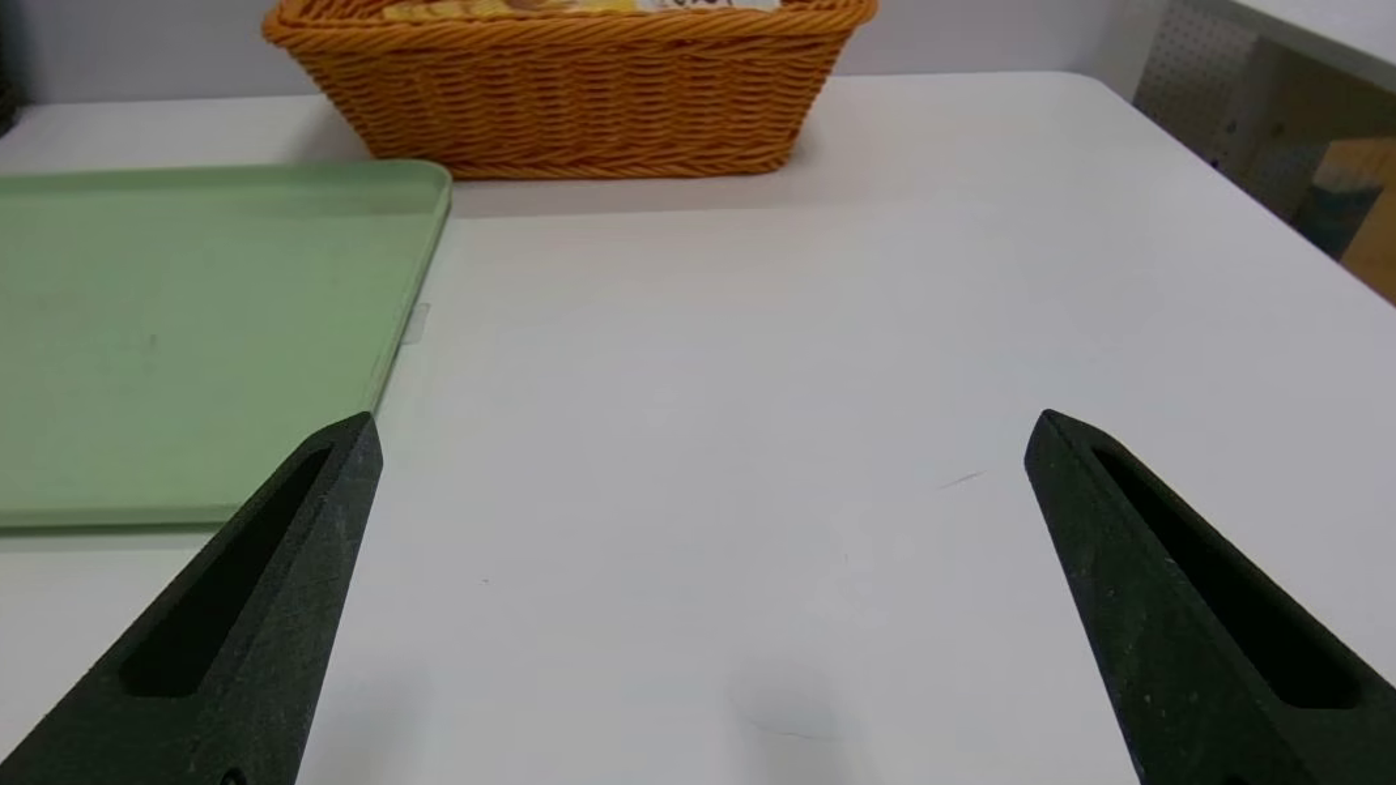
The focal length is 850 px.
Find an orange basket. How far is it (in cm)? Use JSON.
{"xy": [524, 96], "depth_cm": 41.0}
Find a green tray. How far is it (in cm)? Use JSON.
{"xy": [77, 341], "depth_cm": 33.4}
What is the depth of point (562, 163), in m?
0.446
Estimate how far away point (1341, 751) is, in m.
0.067
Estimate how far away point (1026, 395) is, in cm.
29.9
